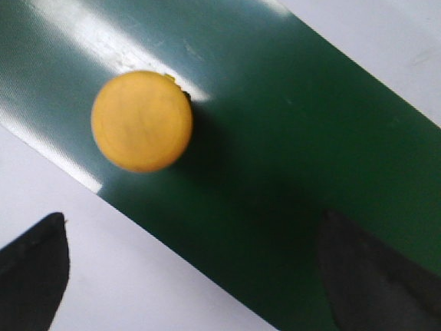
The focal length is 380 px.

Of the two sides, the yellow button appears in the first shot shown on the left.
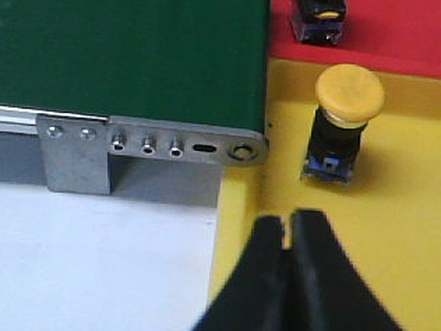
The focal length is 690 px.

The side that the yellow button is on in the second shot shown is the right.
